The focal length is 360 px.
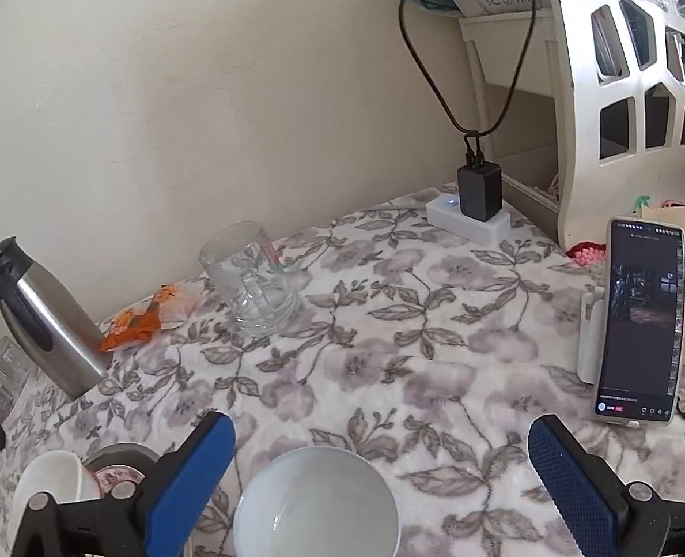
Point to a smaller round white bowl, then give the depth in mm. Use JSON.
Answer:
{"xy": [315, 526], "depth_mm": 208}

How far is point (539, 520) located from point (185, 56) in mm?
688

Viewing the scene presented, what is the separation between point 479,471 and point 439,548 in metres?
0.065

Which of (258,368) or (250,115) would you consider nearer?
(258,368)

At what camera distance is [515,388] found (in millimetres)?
257

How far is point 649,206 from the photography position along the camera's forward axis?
34.0 centimetres

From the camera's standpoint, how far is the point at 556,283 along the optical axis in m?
0.332

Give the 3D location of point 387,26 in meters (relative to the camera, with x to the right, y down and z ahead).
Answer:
(0.058, -0.403, 0.456)

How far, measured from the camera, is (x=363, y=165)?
0.583m

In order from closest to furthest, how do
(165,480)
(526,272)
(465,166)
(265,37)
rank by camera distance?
(165,480), (526,272), (465,166), (265,37)

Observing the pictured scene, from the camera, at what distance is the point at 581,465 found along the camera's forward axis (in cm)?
6.4

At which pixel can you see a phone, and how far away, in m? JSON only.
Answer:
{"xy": [640, 320], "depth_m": 0.197}

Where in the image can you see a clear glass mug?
(252, 279)

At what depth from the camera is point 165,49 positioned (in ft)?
1.373

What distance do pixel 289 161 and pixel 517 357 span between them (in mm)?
454

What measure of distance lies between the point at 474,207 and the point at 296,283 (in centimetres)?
24.8

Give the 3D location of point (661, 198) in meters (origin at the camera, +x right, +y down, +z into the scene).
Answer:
(0.454, -0.132, 0.349)

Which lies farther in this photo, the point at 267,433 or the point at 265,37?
the point at 265,37

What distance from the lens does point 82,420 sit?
1.268 feet

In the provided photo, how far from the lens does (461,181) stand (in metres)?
0.399
